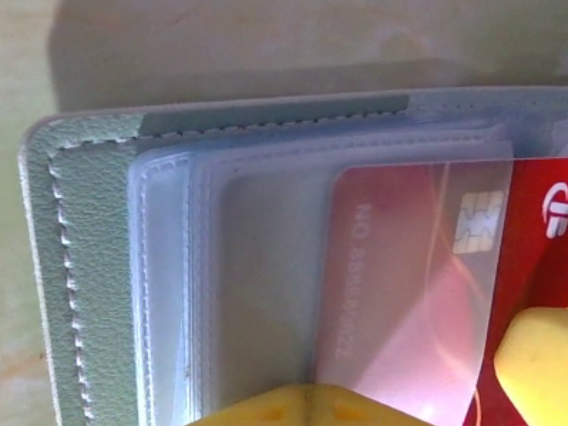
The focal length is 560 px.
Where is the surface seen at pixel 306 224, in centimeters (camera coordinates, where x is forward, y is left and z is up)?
(8.3, -0.3, -0.2)

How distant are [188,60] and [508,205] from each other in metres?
0.060

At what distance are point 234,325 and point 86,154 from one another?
32 millimetres

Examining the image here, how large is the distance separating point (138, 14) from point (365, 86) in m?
0.037

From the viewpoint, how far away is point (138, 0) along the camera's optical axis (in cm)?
6.9

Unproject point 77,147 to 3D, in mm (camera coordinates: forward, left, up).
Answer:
(70, 26, 8)

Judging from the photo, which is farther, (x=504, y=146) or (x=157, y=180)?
(x=504, y=146)

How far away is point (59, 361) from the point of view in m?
0.081

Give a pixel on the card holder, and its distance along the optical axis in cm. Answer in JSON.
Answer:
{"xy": [81, 291], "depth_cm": 7.7}

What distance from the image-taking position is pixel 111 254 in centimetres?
7.7

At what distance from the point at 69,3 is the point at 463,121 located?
2.50 inches

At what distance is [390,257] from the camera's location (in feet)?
0.300

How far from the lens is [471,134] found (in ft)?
0.301

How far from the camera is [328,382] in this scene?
96 mm

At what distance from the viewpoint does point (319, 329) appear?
9.1cm

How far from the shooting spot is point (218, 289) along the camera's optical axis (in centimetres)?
7.9
